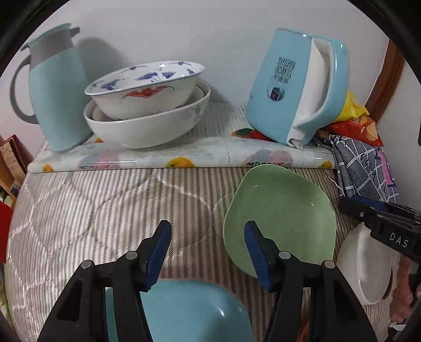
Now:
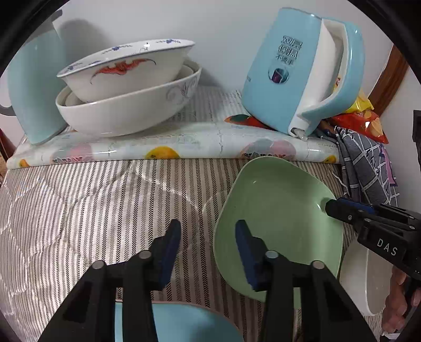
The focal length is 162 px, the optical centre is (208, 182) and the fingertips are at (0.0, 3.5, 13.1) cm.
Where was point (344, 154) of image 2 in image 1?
[338, 159]
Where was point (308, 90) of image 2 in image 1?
[301, 105]
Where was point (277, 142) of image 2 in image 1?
[275, 152]
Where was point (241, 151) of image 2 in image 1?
[245, 160]
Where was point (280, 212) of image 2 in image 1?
[280, 211]
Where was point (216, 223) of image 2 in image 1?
[224, 219]
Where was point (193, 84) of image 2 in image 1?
[204, 105]
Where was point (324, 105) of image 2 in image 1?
[316, 117]
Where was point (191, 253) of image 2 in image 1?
[204, 243]
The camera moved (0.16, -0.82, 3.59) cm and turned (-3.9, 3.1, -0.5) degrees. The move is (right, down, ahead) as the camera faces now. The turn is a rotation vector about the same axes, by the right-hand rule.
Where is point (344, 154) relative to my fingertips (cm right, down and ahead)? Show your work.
Match in image 1: (338, 159)
Lens distortion: too large to triangulate
Depth ≈ 18.3 cm
Right of the camera ≈ 21.2 cm
Down from the camera ≈ -4.4 cm
From the fingertips = (right, down, depth) − fingertips = (21.2, -4.4, 18.3) − (0.0, 3.5, 13.1) = (21.2, -7.9, 5.2) cm
Between the fingers? no
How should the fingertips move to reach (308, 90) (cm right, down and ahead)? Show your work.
Match in image 1: (301, 105)
Lens distortion: too large to triangulate
Depth ≈ 14.8 cm
Right of the camera ≈ 12.4 cm
Down from the camera ≈ -11.4 cm
From the fingertips = (right, down, depth) − fingertips = (12.4, -11.4, 14.8) − (0.0, 3.5, 13.1) = (12.4, -14.9, 1.7) cm
Between the fingers? no
